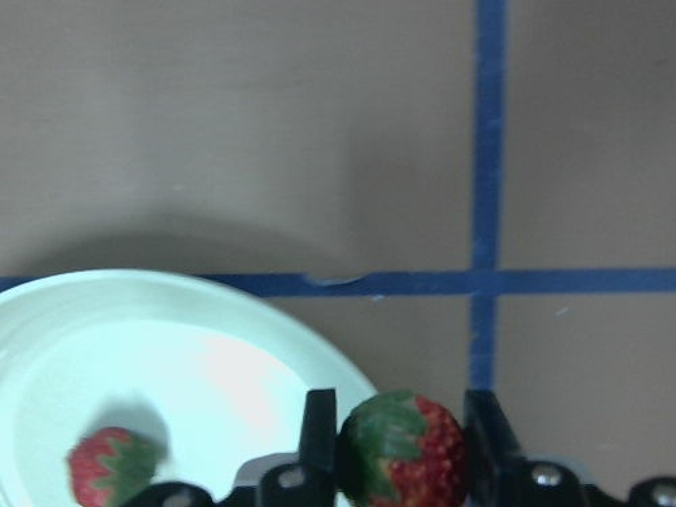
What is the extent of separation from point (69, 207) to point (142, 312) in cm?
4.4

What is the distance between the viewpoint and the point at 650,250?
0.707 ft

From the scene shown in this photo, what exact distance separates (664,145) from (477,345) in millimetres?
92

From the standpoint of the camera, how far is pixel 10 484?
0.259 meters

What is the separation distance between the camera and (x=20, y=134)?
0.217 metres

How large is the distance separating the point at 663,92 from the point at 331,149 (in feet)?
0.349

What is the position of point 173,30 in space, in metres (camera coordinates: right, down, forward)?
(-0.051, -0.070, 0.202)

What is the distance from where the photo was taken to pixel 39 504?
264 mm

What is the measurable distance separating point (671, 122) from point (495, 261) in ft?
0.233

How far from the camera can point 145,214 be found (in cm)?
22.3

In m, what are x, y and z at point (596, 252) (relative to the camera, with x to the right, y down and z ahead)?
(0.090, 0.000, 0.217)

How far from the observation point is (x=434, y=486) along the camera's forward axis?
5.29 inches

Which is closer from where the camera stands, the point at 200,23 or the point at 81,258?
the point at 200,23

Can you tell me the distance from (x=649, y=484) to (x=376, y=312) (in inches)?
5.17

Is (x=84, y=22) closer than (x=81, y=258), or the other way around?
(x=84, y=22)

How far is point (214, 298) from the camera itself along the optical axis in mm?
208

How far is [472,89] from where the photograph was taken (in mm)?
202

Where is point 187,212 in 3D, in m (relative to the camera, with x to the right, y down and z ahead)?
(-0.052, -0.014, 0.221)

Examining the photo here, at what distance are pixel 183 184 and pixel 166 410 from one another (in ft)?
0.293

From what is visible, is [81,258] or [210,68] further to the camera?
[81,258]

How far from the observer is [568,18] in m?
0.193
